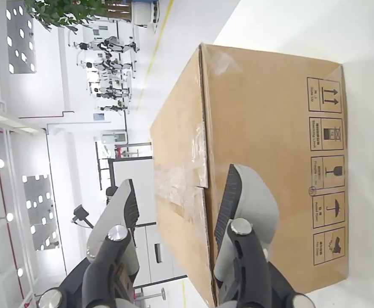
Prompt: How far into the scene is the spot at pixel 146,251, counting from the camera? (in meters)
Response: Looks like 1.022 m.

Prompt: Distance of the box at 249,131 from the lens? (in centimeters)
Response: The depth is 20.3 cm.

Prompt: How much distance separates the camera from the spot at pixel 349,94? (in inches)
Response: Somewhere near 8.8 in.

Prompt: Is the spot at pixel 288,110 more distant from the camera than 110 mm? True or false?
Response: true

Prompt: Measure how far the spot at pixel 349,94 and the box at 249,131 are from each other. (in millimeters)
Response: Close to 123 mm.

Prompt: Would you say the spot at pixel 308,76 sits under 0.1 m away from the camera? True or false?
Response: false

